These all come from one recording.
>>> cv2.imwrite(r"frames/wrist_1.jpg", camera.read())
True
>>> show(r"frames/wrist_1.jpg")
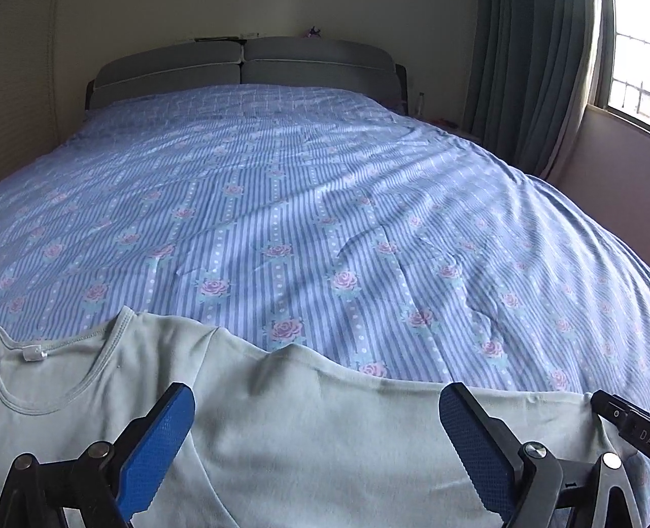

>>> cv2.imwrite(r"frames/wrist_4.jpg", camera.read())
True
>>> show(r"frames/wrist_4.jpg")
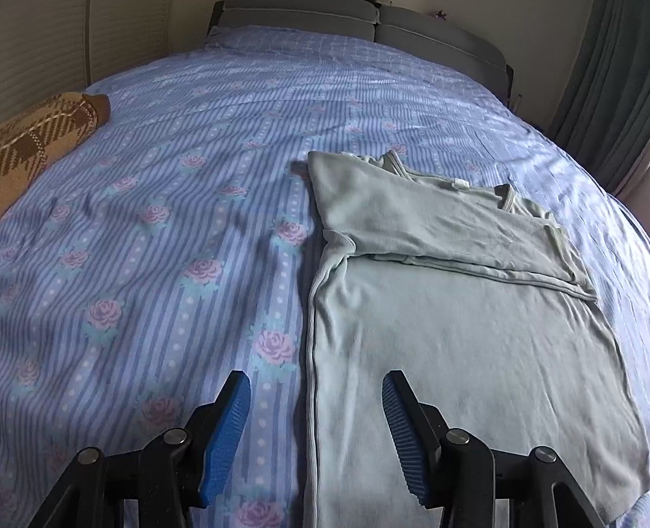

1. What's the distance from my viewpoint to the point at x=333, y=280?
About 0.192 meters.
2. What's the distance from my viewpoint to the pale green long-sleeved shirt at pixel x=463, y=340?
About 0.188 meters.
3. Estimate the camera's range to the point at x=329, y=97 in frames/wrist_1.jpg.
About 1.217 meters.
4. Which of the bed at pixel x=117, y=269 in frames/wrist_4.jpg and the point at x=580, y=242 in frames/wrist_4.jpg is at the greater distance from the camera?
The point at x=580, y=242 in frames/wrist_4.jpg.
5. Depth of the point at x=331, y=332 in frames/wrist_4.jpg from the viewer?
About 0.171 meters.
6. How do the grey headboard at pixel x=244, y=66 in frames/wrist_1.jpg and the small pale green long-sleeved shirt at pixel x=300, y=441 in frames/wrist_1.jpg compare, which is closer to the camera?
The small pale green long-sleeved shirt.
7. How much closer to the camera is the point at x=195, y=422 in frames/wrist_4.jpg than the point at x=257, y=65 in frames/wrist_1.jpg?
1.358 meters.
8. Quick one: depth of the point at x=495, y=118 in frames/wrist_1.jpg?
About 1.617 meters.
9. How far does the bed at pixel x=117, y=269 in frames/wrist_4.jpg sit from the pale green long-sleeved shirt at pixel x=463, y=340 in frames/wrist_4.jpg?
About 0.230 meters.
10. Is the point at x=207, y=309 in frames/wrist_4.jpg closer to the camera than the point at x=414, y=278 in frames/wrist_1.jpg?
Yes.
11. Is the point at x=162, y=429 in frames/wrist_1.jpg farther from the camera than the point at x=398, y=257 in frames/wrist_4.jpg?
No.
